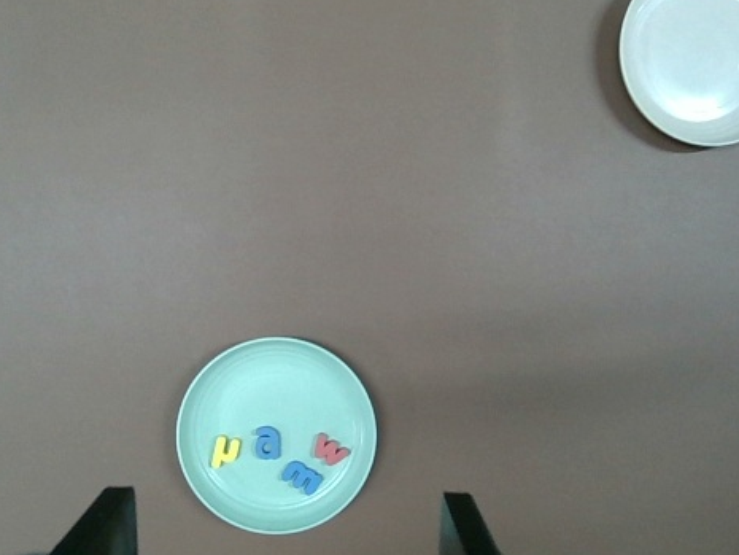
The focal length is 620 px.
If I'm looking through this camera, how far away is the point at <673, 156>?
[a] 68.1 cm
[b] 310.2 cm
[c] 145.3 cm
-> a
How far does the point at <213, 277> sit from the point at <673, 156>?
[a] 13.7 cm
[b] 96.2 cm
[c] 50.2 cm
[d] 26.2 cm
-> c
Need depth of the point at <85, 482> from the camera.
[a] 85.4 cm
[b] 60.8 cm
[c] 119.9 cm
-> b
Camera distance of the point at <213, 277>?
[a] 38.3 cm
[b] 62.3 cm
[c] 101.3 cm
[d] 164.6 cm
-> b
